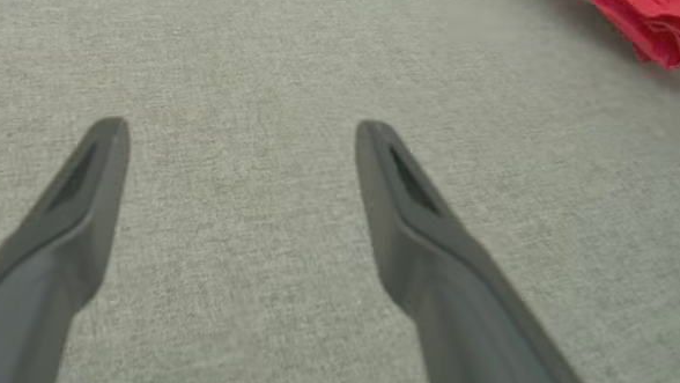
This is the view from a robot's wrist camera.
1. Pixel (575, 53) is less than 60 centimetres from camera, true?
yes
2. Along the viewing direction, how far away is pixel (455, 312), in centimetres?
Roughly 7.7 centimetres from the viewpoint.
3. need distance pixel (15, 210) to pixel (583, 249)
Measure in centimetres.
Just about 21.0 centimetres.
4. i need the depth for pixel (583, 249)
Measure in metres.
I'd say 0.239 metres.
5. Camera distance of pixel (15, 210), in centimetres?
Looks like 17.6 centimetres.
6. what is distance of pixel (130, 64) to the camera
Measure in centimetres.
24.3 centimetres or so.
